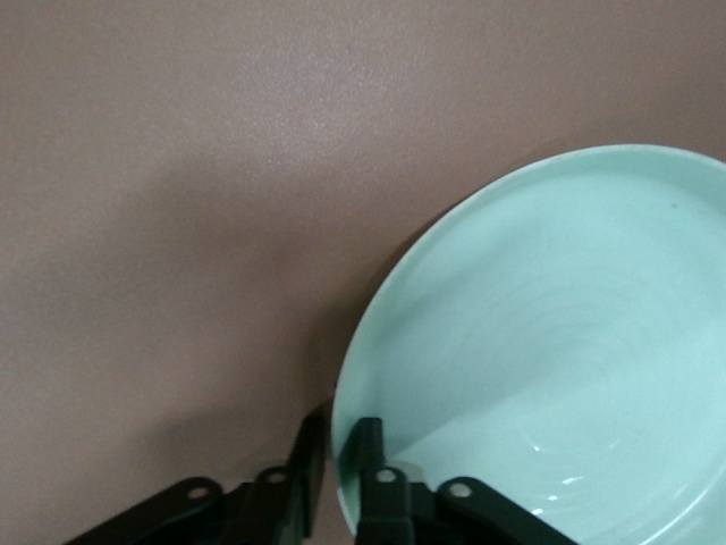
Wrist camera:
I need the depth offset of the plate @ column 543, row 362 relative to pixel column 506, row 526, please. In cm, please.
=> 5.8 cm.
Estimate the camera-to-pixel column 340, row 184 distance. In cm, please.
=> 13.8 cm.
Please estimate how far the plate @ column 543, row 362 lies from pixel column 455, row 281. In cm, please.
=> 4.5 cm.
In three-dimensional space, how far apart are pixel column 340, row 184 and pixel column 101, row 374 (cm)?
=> 9.9 cm.
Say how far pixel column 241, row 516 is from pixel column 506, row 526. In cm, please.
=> 5.8 cm.
